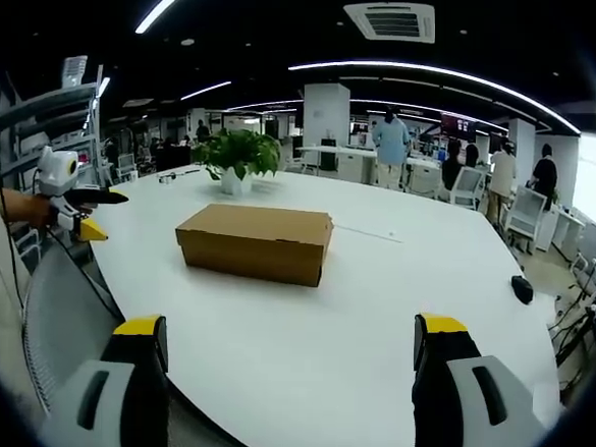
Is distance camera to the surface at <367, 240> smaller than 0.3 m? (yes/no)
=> No.
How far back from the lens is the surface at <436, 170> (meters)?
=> Roughly 2.46 m.
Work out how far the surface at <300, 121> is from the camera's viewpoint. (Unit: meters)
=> Close to 5.67 m.
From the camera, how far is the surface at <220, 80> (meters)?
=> About 4.43 m from the camera.
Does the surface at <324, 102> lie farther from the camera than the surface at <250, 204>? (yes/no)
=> Yes.
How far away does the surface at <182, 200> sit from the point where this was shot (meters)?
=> About 0.84 m from the camera.
